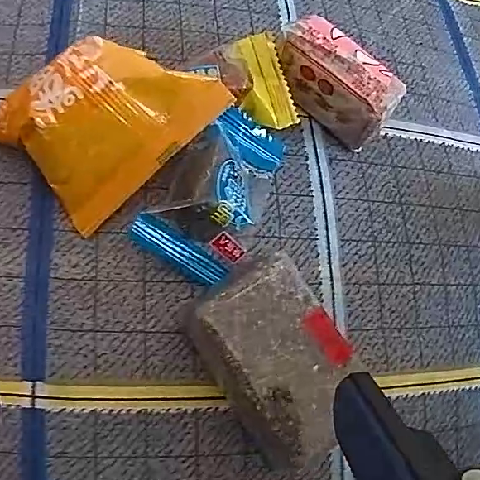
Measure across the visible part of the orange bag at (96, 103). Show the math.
True size ~ 4.9 cm
Endpoints: (55, 58), (158, 170)
Size in the image = sqrt((158 - 55)**2 + (170 - 58)**2) = 152 px
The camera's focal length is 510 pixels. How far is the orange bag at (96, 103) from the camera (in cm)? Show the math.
Depth = focal length * true size / size in the image = 510 * 4.9 / 152 = 16.4 cm
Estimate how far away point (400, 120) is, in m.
0.207
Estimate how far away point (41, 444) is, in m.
0.149
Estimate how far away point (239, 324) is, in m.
0.143
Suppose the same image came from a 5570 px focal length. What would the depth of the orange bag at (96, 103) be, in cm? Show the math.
Depth = focal length * true size / size in the image = 5570 * 4.9 / 152 = 179.6 cm
